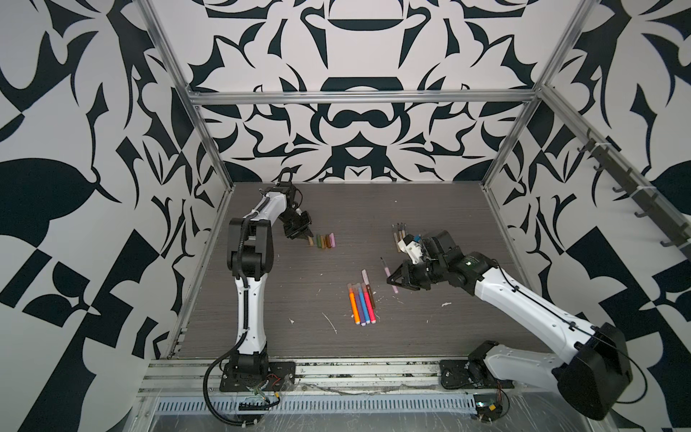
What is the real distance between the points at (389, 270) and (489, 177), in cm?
75.2
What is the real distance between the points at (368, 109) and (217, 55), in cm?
52.6
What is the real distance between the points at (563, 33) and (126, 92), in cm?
124.6
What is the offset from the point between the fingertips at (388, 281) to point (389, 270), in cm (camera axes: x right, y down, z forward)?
0.5, -2.8, 1.4
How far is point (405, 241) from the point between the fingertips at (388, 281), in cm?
12.5
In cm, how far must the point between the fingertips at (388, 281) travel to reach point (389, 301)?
15.8
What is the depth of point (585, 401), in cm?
42.0
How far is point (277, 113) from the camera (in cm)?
101.7
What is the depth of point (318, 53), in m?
0.86
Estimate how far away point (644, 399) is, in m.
0.42
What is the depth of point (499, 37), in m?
0.83
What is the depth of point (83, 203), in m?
0.58
